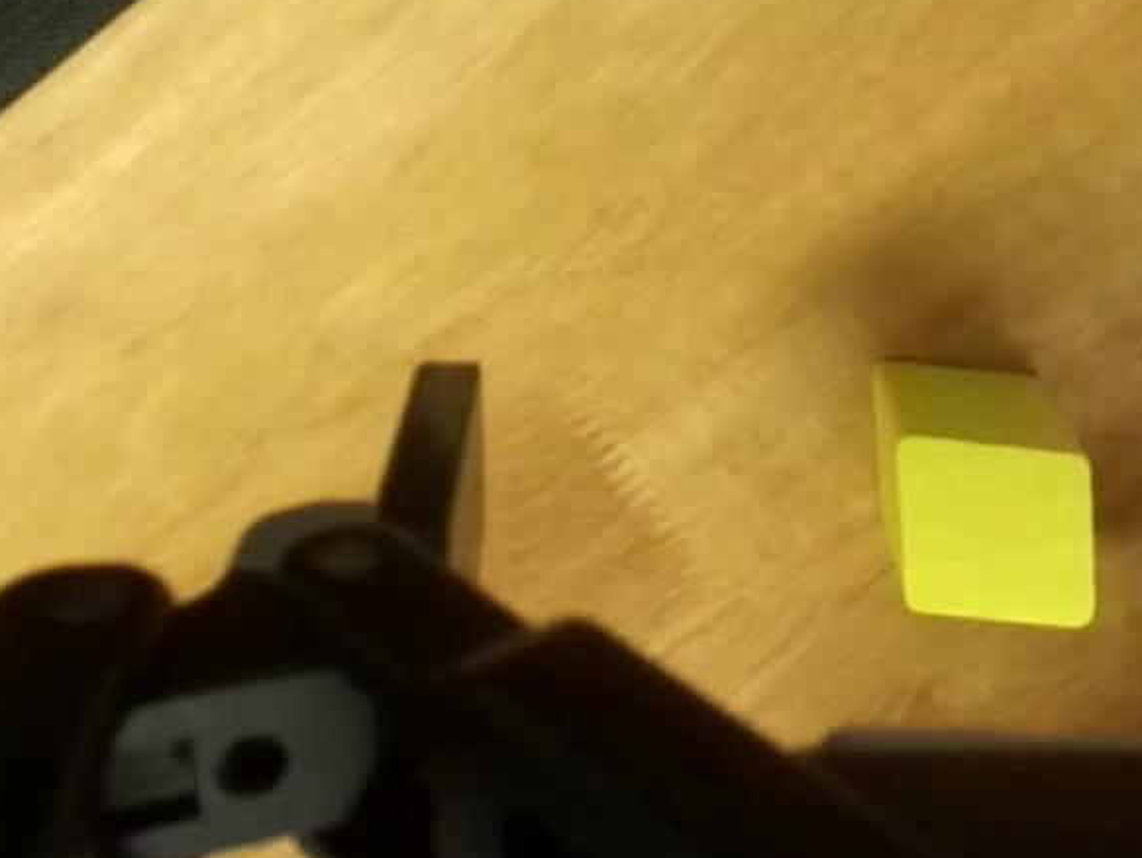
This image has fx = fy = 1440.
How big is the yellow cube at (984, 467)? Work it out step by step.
Real span ≈ 4.0 cm
Endpoints: (984, 372), (984, 617)
Span in the image = 617 − 372 = 245 px
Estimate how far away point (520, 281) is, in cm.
24.6
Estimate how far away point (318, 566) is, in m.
0.113
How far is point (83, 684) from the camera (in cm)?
9.8
